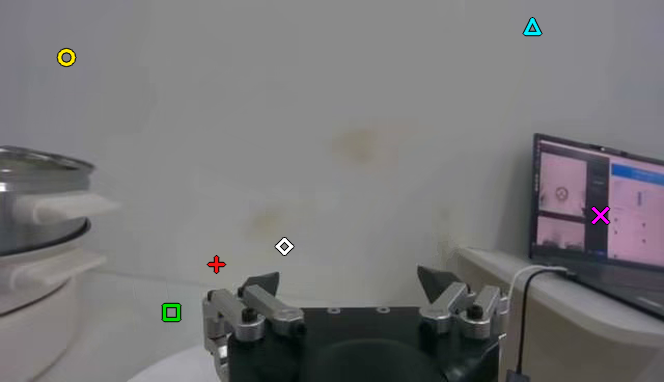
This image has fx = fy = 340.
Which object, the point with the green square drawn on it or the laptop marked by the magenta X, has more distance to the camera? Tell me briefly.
the laptop marked by the magenta X

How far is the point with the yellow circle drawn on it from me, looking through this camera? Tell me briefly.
Looks like 59.7cm.

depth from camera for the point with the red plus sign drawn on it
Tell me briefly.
65.9cm, roughly.

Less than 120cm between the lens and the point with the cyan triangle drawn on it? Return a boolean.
true

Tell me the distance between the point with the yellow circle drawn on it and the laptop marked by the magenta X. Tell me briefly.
Roughly 106.9cm in a straight line.

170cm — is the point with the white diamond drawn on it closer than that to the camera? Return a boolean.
true

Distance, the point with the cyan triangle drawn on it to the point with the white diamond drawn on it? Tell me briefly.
Somewhere around 67.8cm.

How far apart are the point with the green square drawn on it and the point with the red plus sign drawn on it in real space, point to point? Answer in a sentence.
It's about 13.9cm.

